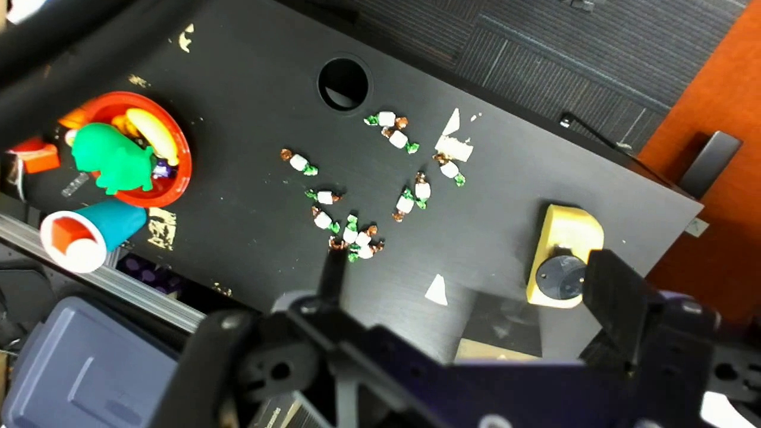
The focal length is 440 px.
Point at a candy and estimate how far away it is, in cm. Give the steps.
Position in the image: (299, 164)
Opposite edges: (281, 150), (315, 175)
Span in the image = sqrt((315 - 281)^2 + (175 - 150)^2) = 42 px
Actual span: about 6.3 cm
Depth = focal length * actual span / span in the image = 440 * 6.3 / 42 = 66.0 cm
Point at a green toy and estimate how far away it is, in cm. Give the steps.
Position in the image: (107, 153)
Opposite edges: (100, 187), (126, 137)
Span in the image = sqrt((126 - 100)^2 + (187 - 137)^2) = 56 px
Actual span: about 7.6 cm
Depth = focal length * actual span / span in the image = 440 * 7.6 / 56 = 59.7 cm
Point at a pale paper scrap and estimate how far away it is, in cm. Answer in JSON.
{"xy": [162, 222], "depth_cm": 74.4}
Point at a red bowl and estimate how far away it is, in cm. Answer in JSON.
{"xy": [109, 106], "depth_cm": 62.9}
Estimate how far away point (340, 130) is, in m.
0.642
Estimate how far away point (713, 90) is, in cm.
128.2
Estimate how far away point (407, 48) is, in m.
1.360
